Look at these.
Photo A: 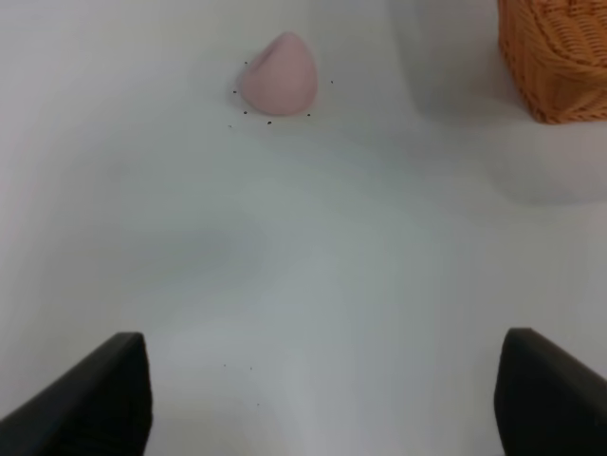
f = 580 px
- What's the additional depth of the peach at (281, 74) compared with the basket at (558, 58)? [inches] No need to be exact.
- The range offset of the peach at (281, 74) beyond the basket at (558, 58) is 3in.
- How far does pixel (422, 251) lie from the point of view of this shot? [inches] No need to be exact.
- The distance from the camera to pixel (422, 251) is 16in.
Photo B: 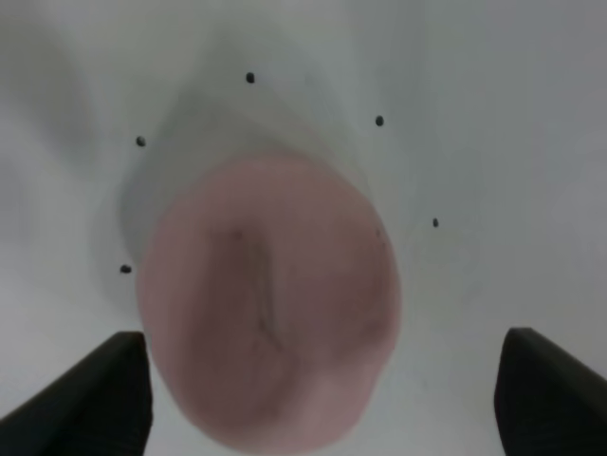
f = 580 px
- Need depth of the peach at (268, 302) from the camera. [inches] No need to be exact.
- In this image, the depth of the peach at (268, 302) is roughly 6in.
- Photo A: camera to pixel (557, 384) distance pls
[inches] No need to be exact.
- Pixel (557, 384) is at a depth of 4in.
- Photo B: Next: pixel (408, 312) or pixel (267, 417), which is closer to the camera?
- Between pixel (408, 312) and pixel (267, 417), the one that comes first in depth is pixel (267, 417).
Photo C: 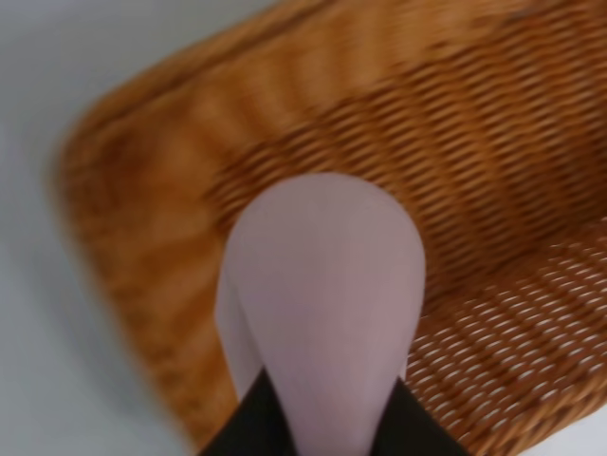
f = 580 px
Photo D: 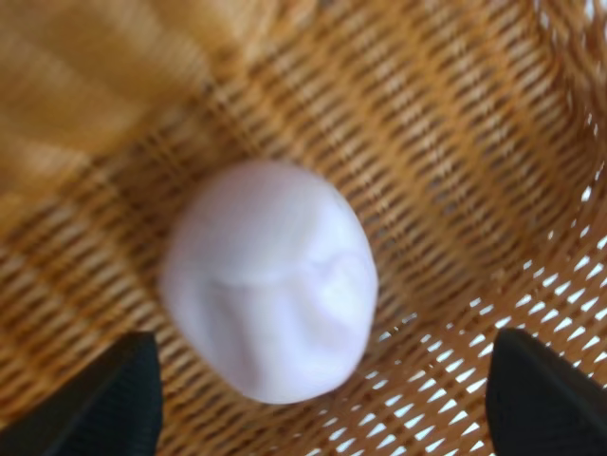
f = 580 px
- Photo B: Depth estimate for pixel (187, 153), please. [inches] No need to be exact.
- The distance from the camera to pixel (187, 153) comes out to 6in.
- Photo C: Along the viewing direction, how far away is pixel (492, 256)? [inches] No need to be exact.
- The range from the camera to pixel (492, 256) is 13in.
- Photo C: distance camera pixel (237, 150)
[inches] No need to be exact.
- The distance from the camera to pixel (237, 150) is 12in.
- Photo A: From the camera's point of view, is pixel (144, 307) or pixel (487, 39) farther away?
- Measured from the camera, the farther of pixel (487, 39) and pixel (144, 307) is pixel (487, 39).
